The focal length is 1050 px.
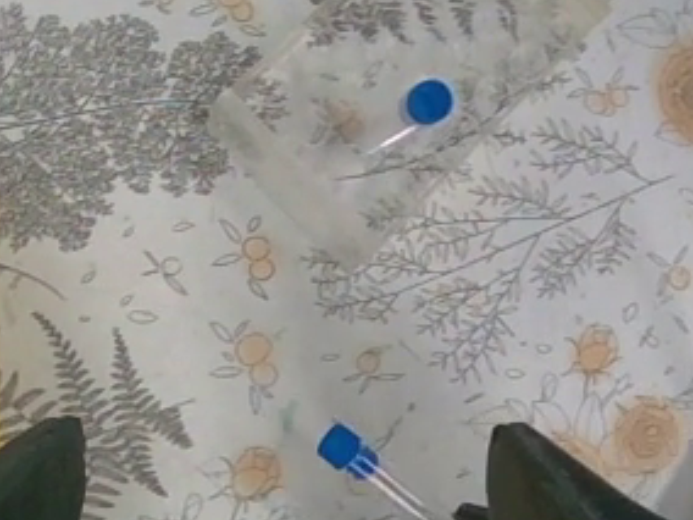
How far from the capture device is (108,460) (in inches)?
14.19

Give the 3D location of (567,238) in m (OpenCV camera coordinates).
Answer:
(0.085, -0.008, 0.414)

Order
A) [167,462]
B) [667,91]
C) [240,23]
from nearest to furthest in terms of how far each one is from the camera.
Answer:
[167,462], [240,23], [667,91]

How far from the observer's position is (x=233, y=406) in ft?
1.225

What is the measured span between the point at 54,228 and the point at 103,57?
65 millimetres

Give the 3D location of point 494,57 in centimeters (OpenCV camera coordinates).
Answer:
(5.7, -7.9, 41.7)

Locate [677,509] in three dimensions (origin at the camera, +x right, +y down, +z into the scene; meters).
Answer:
(0.062, 0.047, 0.197)

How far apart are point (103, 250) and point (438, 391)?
0.437ft

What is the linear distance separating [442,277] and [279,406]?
7.9 centimetres

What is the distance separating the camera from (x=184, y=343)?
37.3 cm

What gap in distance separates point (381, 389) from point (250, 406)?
0.049 metres

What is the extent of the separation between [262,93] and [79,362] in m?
0.119

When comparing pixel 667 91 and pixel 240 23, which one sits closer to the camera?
pixel 240 23

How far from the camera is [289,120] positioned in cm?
39.4

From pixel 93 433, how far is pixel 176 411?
3.0 centimetres

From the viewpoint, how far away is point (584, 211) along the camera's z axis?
16.44 inches

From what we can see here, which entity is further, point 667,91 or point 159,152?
point 667,91

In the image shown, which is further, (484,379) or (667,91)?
(667,91)

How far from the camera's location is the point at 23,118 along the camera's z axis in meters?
0.371

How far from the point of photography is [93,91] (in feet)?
1.243

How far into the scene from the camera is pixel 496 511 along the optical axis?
144 millimetres

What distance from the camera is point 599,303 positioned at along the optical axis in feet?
1.355

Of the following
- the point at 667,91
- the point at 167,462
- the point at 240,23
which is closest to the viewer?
the point at 167,462
